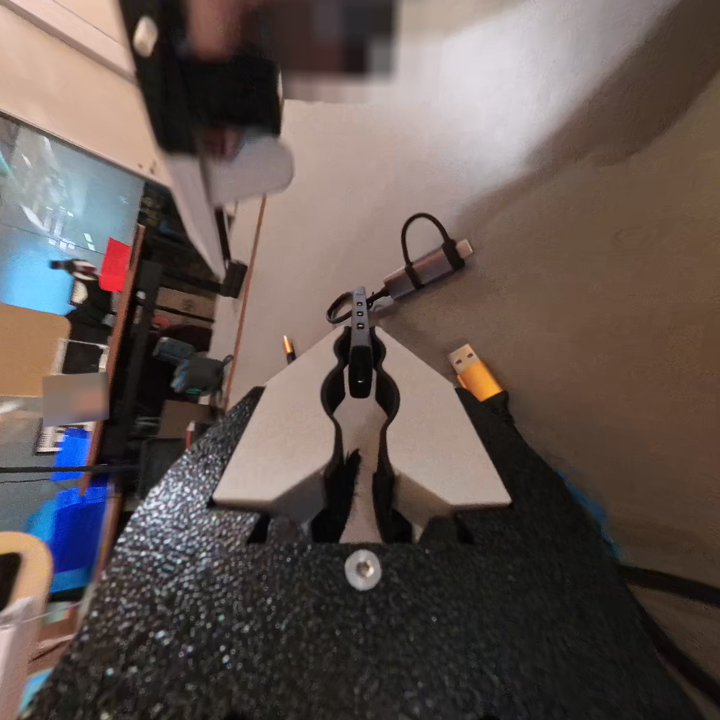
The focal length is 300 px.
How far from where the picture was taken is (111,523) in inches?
51.28

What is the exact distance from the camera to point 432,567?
1.97 inches

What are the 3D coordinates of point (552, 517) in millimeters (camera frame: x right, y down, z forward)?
(39, 32, 61)

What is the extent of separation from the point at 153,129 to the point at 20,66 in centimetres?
464.0

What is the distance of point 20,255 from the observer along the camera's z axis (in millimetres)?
2707

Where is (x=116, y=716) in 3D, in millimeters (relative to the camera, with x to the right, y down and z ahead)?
(-29, 43, 36)

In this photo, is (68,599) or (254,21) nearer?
(254,21)

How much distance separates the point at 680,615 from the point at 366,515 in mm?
133

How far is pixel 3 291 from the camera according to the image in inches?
104.07

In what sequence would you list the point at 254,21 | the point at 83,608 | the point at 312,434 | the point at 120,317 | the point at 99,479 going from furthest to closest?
the point at 83,608 > the point at 99,479 > the point at 120,317 > the point at 254,21 > the point at 312,434

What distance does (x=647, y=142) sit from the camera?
0.357 feet

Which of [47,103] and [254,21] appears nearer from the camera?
[254,21]

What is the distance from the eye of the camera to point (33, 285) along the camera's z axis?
2.75 m

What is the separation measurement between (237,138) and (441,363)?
148 mm

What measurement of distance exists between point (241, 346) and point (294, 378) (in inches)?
14.33

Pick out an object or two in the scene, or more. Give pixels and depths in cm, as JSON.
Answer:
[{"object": "grey plug", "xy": [424, 269], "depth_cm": 16.4}, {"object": "slim dark grey hub", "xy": [359, 311], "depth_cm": 14.5}]

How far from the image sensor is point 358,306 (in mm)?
150

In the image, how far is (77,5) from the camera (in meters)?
2.88
